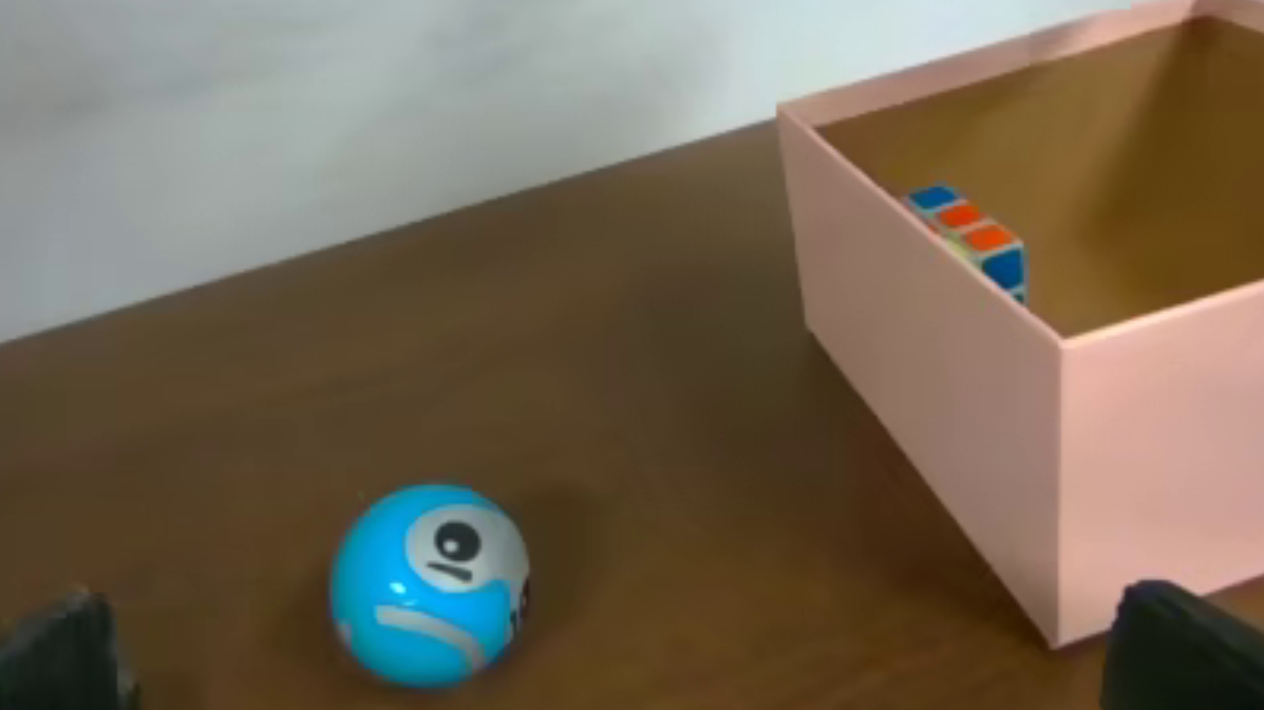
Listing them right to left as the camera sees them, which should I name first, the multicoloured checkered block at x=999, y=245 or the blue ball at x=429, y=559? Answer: the multicoloured checkered block
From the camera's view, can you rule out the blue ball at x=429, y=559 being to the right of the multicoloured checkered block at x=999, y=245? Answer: yes
